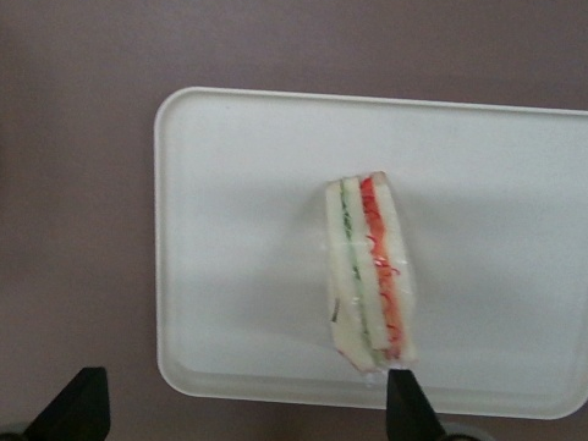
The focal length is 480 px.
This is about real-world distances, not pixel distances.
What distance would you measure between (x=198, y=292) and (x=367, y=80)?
0.222 metres

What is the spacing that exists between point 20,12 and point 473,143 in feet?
1.176

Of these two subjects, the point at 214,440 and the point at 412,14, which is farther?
the point at 214,440

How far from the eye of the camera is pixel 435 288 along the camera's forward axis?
0.398m

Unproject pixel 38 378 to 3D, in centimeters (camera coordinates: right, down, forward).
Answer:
(-23.6, 14.6, 43.2)

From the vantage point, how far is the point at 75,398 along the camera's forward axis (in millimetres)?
124

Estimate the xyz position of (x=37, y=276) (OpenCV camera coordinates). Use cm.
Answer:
(-22.3, 4.9, 40.6)

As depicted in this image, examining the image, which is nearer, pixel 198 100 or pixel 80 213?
pixel 198 100

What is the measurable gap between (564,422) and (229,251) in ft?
1.111

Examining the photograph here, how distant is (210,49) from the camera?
0.356 m

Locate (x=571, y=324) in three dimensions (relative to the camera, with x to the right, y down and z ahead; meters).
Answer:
(0.235, 0.088, 0.403)

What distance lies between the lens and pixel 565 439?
17.04 inches

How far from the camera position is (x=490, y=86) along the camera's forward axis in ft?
1.171

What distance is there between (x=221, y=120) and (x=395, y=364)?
0.742ft

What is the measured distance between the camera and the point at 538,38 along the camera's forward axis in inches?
13.69

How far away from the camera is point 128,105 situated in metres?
0.368

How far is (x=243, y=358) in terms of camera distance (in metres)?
0.420

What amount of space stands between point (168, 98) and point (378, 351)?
24.6 centimetres

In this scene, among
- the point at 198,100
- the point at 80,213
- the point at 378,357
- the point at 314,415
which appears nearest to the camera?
the point at 378,357

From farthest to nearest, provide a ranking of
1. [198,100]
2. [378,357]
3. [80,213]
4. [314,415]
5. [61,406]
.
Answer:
[314,415], [80,213], [198,100], [378,357], [61,406]

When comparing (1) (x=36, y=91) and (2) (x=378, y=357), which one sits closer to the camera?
(2) (x=378, y=357)

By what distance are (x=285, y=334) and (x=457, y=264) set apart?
0.157 meters

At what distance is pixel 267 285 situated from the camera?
402mm
